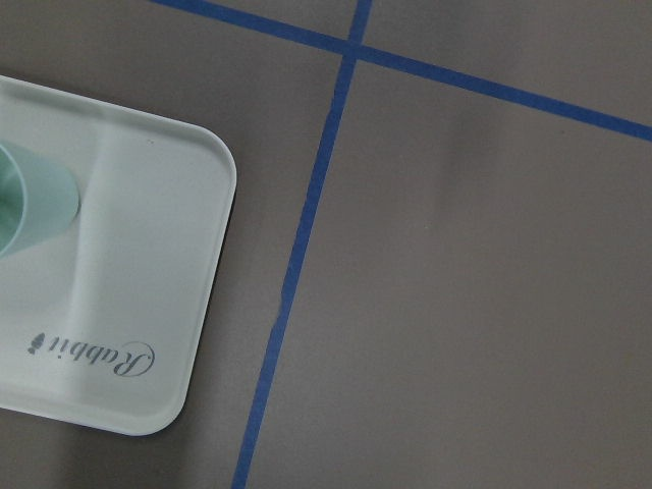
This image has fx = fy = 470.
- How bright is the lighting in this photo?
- Fairly dim
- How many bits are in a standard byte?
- Eight
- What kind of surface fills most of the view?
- A plain grey-brown surface with blue lines
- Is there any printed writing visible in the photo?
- Yes, there is.
- If I'm looking through this camera, how far away is the cup at column 32, row 200?
- ~25.3 cm
